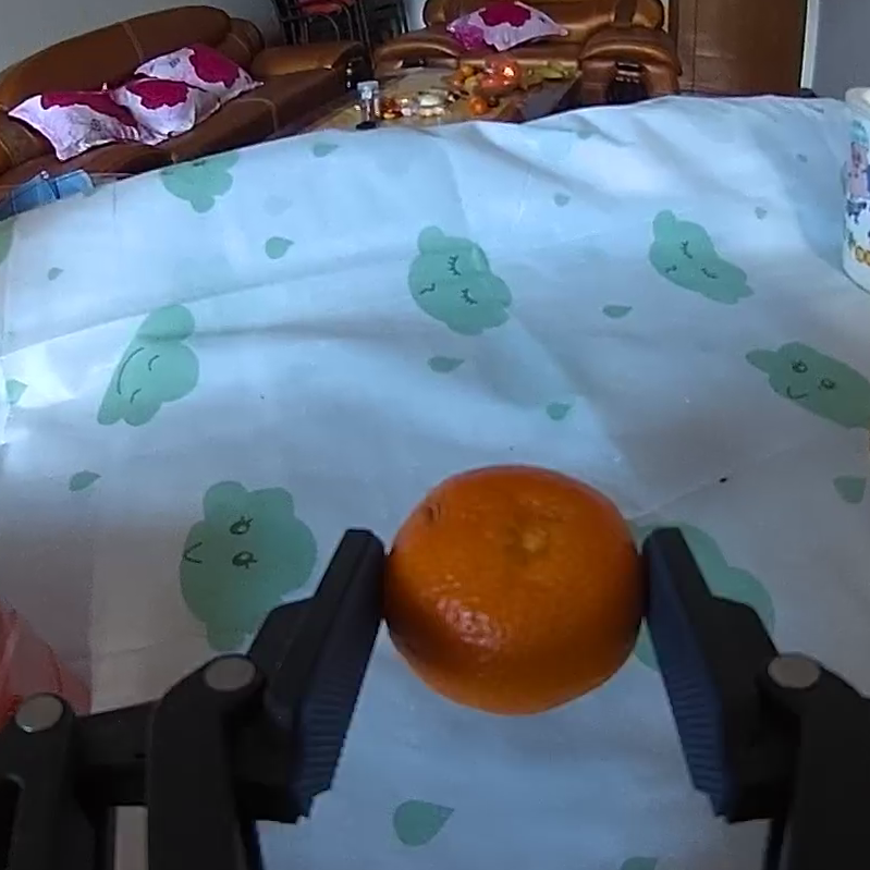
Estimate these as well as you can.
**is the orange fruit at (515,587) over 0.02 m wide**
Yes.

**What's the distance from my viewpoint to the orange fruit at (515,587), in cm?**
About 10.0 cm.

